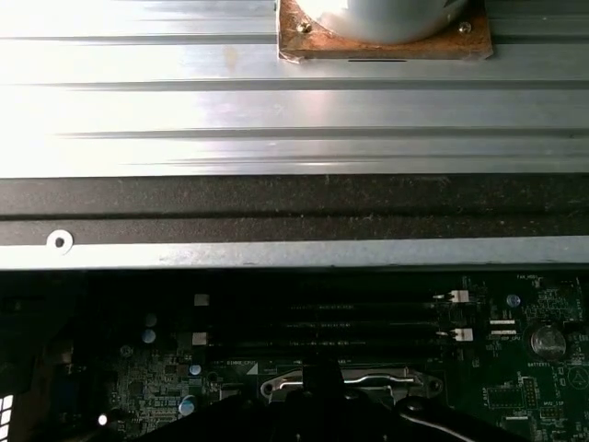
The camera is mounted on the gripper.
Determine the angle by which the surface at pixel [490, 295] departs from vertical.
89°

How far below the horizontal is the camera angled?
77°

